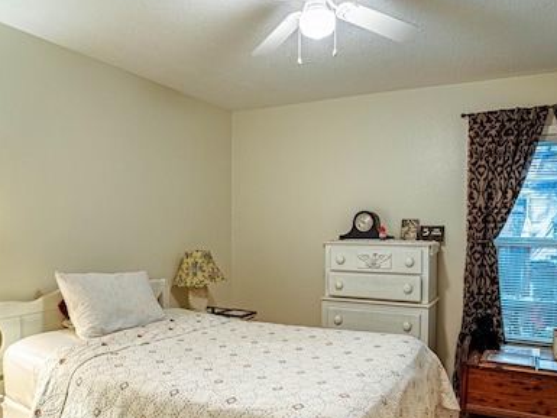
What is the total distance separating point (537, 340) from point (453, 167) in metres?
1.52

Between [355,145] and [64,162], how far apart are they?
8.02ft

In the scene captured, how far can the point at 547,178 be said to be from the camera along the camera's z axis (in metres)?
3.67

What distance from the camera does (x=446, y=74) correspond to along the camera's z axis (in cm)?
372

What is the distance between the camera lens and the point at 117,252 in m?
3.53

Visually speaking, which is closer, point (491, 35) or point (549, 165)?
point (491, 35)

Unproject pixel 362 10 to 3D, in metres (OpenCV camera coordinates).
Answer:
(0.38, -0.90, 2.22)

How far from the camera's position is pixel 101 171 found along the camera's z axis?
3.43 metres

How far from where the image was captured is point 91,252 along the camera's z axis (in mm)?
3319

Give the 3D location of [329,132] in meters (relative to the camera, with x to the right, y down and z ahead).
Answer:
(0.47, -0.71, 4.48)

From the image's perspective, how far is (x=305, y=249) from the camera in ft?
15.0

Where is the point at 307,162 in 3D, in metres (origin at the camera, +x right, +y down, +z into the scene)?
(0.28, -0.44, 4.58)

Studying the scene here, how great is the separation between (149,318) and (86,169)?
44.7 inches

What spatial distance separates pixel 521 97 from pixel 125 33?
2.94 meters

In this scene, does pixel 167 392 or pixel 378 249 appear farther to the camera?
pixel 378 249

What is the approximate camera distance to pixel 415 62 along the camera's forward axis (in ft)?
11.3

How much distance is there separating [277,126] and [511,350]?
2849mm

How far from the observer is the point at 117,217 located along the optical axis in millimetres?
3544

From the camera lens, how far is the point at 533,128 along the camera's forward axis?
11.9 ft

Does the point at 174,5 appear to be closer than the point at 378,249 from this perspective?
Yes

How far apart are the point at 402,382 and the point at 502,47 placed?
89.3 inches

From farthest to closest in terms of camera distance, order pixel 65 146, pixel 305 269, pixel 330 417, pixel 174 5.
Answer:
pixel 305 269
pixel 65 146
pixel 174 5
pixel 330 417

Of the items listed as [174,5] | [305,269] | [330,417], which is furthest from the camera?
[305,269]
